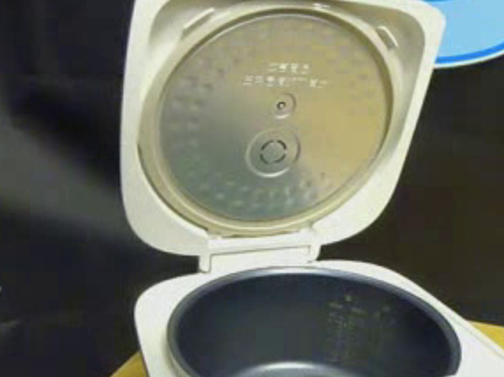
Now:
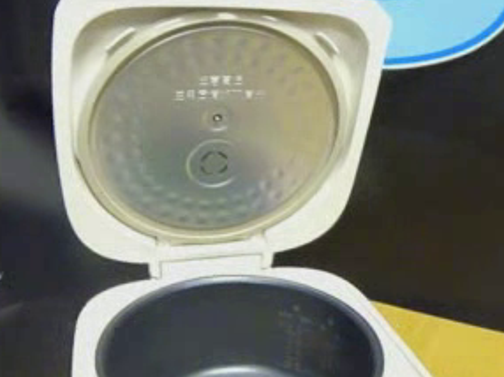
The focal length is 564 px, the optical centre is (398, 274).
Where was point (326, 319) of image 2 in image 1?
[381, 307]
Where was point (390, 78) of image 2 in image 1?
[435, 75]
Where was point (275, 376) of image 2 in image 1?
[325, 370]
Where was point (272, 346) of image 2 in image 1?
[321, 340]
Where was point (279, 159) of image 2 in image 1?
[334, 149]
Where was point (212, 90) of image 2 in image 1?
[279, 77]
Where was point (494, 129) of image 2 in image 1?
out of view
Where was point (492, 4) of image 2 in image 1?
out of view
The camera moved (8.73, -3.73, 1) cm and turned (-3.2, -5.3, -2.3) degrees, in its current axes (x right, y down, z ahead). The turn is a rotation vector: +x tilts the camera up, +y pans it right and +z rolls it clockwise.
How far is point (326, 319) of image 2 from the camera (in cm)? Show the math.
Same point in image 1: (381, 307)
Lens distortion: too large to triangulate
Depth ≈ 45.5 cm
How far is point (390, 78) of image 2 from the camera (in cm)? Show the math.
Same point in image 1: (435, 75)
Lens distortion: too large to triangulate
Depth ≈ 46.7 cm
